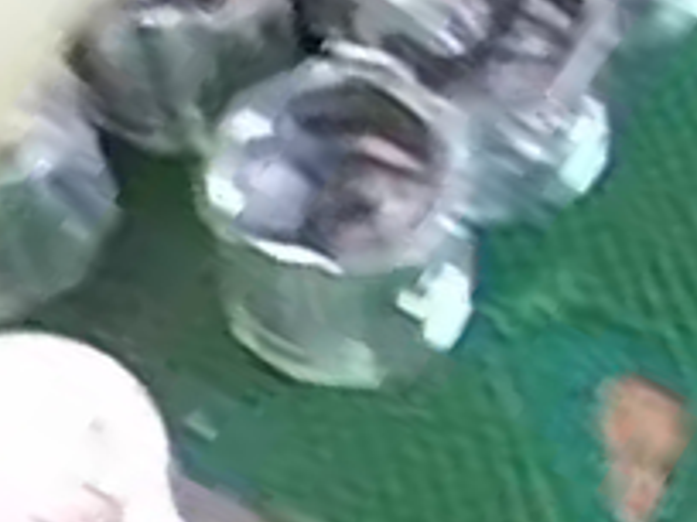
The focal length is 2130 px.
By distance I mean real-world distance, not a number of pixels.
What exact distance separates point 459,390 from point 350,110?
0.11 m

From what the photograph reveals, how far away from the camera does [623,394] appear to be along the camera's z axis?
0.78 m

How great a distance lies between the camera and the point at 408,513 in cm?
77.3

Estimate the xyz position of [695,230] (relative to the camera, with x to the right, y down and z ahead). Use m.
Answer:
(0.137, -0.012, 0.837)

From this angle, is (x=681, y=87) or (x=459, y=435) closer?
(x=459, y=435)

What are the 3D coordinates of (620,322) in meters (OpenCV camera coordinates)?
(0.102, 0.023, 0.800)

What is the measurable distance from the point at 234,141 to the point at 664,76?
198mm

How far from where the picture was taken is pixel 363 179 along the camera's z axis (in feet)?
2.68

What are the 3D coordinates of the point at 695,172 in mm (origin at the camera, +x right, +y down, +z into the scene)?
(139, -36, 850)

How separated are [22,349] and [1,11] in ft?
0.86

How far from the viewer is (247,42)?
0.84 m

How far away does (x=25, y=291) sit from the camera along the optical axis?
833 mm

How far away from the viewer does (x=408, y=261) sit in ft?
2.47

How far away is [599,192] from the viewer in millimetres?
831

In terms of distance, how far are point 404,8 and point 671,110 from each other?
0.12 meters

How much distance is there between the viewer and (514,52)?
84.1 centimetres

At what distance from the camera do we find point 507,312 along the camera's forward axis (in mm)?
797

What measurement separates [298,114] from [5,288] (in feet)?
0.43

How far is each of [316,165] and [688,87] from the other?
6.63 inches
